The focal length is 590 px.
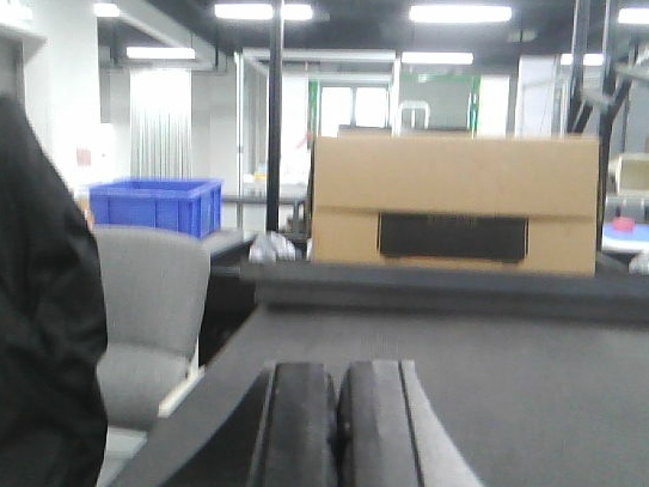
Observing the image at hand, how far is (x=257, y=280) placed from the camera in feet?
3.105

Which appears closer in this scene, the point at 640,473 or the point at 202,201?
the point at 640,473

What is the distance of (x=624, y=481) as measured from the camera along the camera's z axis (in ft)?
1.520

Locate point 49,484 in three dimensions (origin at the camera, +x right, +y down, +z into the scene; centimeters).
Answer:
(-30.6, 26.8, 66.9)

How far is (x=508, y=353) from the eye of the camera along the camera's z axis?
767 mm

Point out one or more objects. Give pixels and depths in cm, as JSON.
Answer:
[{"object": "grey chair", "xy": [145, 317], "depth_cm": 115.7}]

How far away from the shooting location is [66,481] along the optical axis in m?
0.687

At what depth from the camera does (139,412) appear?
3.679ft

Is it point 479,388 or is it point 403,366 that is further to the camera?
point 479,388

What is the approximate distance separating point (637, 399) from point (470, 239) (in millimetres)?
366

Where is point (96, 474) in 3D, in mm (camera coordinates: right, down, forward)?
(-278, 281, 730)

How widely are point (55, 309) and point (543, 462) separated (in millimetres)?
542

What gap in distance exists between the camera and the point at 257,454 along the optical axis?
0.081 metres

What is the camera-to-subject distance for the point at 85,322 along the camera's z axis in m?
0.710

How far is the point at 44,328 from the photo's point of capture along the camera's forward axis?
68.1cm

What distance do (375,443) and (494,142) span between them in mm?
916

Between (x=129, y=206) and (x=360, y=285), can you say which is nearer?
(x=360, y=285)

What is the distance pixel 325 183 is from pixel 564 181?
37.3cm
